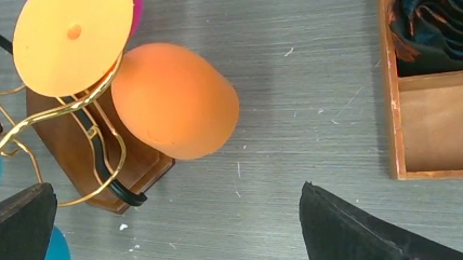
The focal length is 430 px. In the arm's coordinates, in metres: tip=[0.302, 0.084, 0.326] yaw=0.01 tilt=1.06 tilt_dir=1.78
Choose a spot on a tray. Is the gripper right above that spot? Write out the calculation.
Tray: pixel (447, 121)
Where the gripper would land: (281, 202)
Offset right in the image ≈ 0.156 m
Offset up in the image ≈ 0.074 m
Image right, in the arm's axes = (cos(yaw), sin(yaw)) = (cos(0.01), sin(0.01)) = (1.000, 0.010)
Image up, in the arm's axes = (-sin(yaw), cos(yaw)) = (-0.010, 1.000)
Move = offset right × image right + offset up × image up = 0.156 × (1.000, 0.010) + 0.074 × (-0.010, 1.000) = (0.155, 0.076) m
Target = tip + move = (0.302, 0.084) + (0.155, 0.076) = (0.457, 0.160) m
Length of the move = √(0.155² + 0.076²) = 0.173 m
Lined up (within 0.02 m)? 0.173 ≥ 0.02, so no
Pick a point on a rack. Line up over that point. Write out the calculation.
Rack: pixel (69, 149)
Where the gripper would land: (281, 202)
Offset right in the image ≈ -0.248 m
Offset up in the image ≈ 0.065 m
Image right, in the arm's axes = (cos(yaw), sin(yaw)) = (cos(0.01), sin(0.01)) = (1.000, 0.010)
Image up, in the arm's axes = (-sin(yaw), cos(yaw)) = (-0.010, 1.000)
Move = offset right × image right + offset up × image up = -0.248 × (1.000, 0.010) + 0.065 × (-0.010, 1.000) = (-0.249, 0.063) m
Target = tip + move = (0.302, 0.084) + (-0.249, 0.063) = (0.053, 0.147) m
Length of the move = √((-0.249)² + 0.063²) = 0.257 m
Lined up to begin with (within 0.02 m)? 0.257 ≥ 0.02, so no
